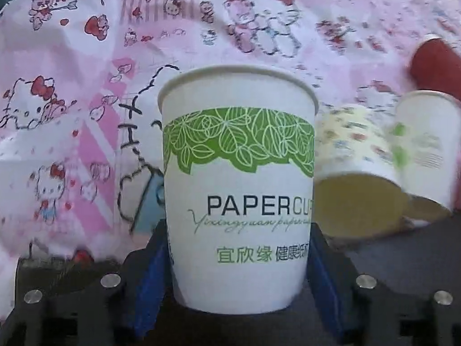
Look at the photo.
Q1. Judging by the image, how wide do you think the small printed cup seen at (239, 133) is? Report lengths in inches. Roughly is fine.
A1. The small printed cup seen at (239, 133): about 2in.

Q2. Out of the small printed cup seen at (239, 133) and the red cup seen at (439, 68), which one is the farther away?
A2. My answer is the red cup.

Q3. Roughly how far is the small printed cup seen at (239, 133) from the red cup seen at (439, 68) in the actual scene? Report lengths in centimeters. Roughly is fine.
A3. ~28cm

